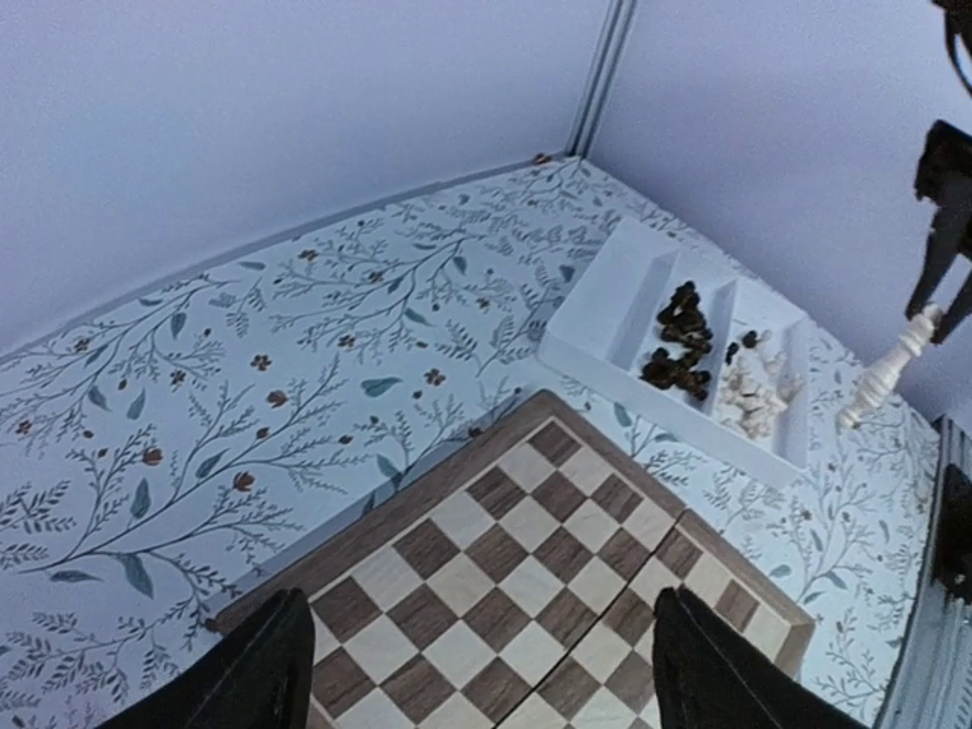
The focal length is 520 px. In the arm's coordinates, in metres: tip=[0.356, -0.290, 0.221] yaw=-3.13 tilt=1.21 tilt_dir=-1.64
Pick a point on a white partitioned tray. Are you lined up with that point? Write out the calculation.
White partitioned tray: at (602, 334)
Spot straight below the gripper: (412, 699)
Error right in the picture ≈ 0.160 m
Error up in the picture ≈ 0.324 m
Picture right, in the arm's axes = (cos(yaw), sin(yaw)) = (cos(-3.13), sin(-3.13)) = (-1.000, -0.012)
Picture up, in the arm's axes = (-sin(yaw), cos(yaw)) = (0.012, -1.000)
Move = error right * picture right + error up * picture up = 0.160 * (-1.000, -0.012) + 0.324 * (0.012, -1.000) = (-0.156, -0.326) m
Target = tip + move = (0.356, -0.290) + (-0.156, -0.326) = (0.200, -0.616) m
Length of the move = sqrt((-0.156)^2 + (-0.326)^2) = 0.361 m
Lined up (within 0.02 m)? 0.361 >= 0.02, so no
